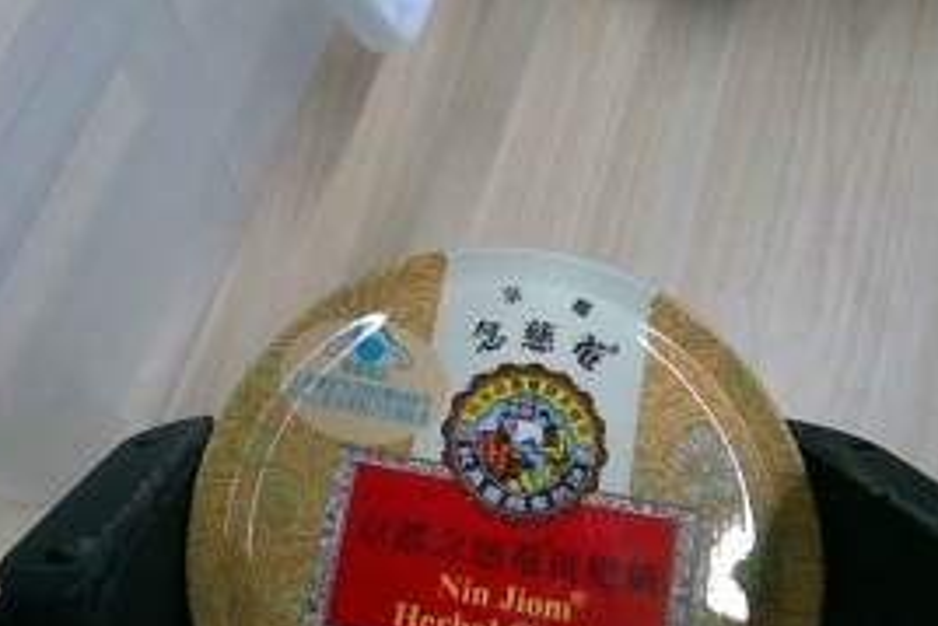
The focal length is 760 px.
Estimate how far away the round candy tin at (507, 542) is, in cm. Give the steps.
Actual span: about 6.7 cm
Edges: (190, 542), (817, 542)
Span in the image = 817 - 190 = 627 px
Depth = focal length * actual span / span in the image = 760 * 6.7 / 627 = 8.1 cm
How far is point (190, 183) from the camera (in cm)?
22.2
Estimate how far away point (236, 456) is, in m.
0.082
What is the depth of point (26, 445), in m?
0.197
